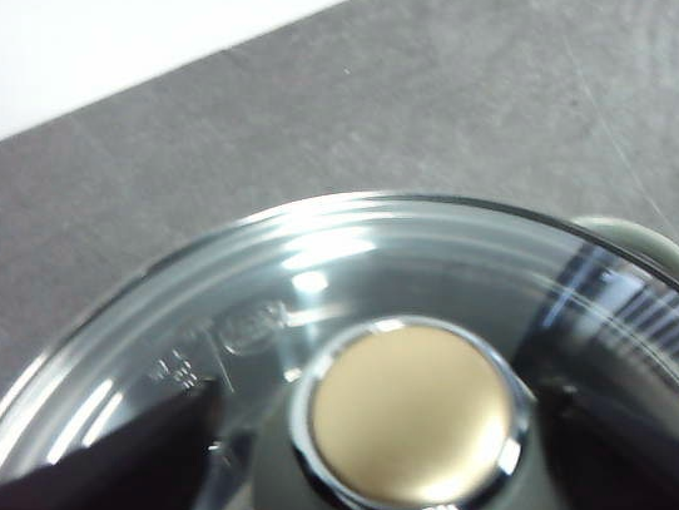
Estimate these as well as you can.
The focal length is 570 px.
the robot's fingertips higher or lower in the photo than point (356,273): Lower.
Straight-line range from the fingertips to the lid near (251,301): 97 mm.
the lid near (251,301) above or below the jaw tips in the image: Above.
